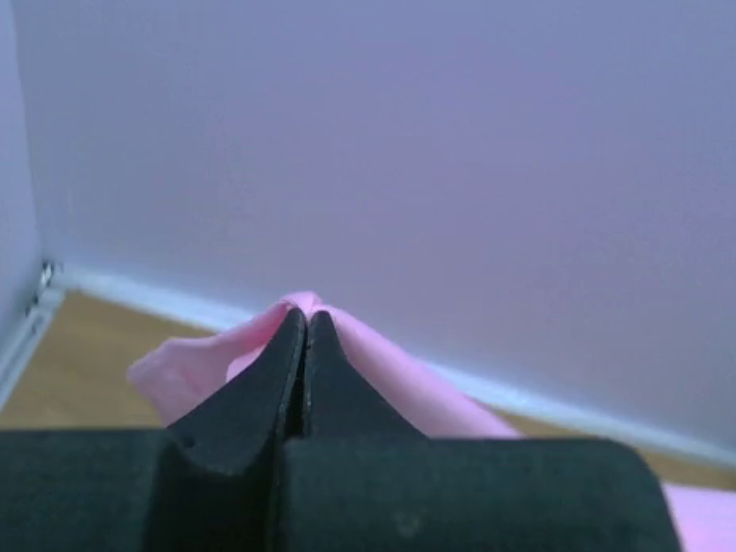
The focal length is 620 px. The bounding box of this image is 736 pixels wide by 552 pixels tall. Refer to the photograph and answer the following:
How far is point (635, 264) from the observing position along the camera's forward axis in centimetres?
65.0

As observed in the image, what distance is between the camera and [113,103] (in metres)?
0.562

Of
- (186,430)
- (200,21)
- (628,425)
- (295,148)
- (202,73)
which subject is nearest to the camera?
(186,430)

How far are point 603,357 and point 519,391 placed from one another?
0.368ft

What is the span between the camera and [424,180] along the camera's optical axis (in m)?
0.594

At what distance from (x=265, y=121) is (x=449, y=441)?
0.556m

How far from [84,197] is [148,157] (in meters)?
0.107

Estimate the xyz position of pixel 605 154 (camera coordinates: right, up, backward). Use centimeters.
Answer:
(20.8, 10.7, -55.3)

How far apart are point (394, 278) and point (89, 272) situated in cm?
36.3

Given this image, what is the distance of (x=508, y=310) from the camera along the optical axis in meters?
0.722

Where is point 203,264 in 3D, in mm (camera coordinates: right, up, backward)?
(-193, 14, -720)

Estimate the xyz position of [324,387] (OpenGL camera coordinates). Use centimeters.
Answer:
(-0.7, -1.7, -9.6)

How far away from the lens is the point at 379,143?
0.567 metres

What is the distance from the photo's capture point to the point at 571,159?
56.0 centimetres

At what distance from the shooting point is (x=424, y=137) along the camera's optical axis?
1.829 ft

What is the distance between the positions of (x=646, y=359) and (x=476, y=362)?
200 millimetres

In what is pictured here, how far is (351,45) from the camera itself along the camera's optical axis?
496 millimetres

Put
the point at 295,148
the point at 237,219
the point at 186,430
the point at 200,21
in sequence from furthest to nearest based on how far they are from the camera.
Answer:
the point at 237,219, the point at 295,148, the point at 200,21, the point at 186,430

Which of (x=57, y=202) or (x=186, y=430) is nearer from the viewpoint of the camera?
(x=186, y=430)

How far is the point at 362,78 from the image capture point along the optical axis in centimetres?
51.8

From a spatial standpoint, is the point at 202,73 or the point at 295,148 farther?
the point at 295,148

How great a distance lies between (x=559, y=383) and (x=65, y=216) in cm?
63.8

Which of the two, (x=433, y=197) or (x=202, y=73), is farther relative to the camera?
(x=433, y=197)
